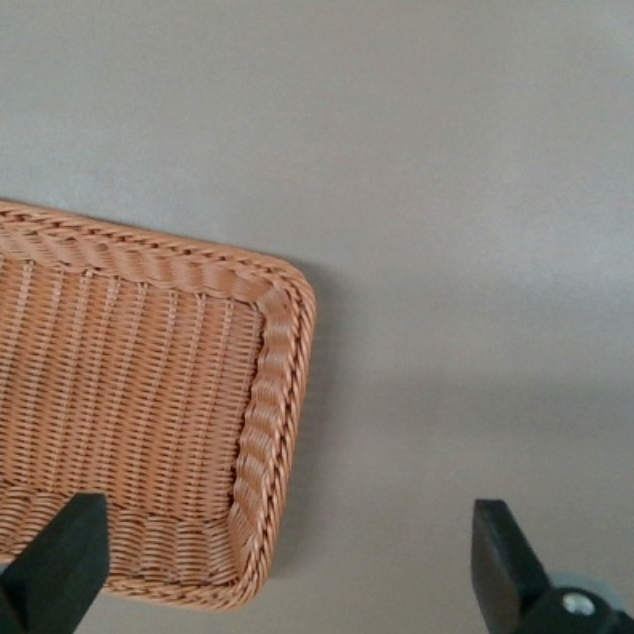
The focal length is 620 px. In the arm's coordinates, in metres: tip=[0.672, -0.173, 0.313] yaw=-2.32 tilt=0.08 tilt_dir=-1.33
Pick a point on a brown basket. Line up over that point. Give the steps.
Brown basket: at (16, 356)
Going straight down, the gripper lands at: (299, 383)
Offset right in the image: about -0.214 m
Offset up in the image: about 0.017 m
Image right, in the arm's axes = (cos(yaw), sin(yaw)) = (cos(-2.32), sin(-2.32)) = (-0.681, -0.732)
Image up, in the arm's axes = (-sin(yaw), cos(yaw)) = (0.732, -0.681)
Move = offset right * image right + offset up * image up = -0.214 * (-0.681, -0.732) + 0.017 * (0.732, -0.681) = (0.158, 0.145) m
New position = tip + move = (0.672, -0.173) + (0.158, 0.145) = (0.830, -0.028) m
Distance to move = sqrt(0.158^2 + 0.145^2) = 0.214 m
Lined up already (within 0.02 m)? 0.214 >= 0.02, so no
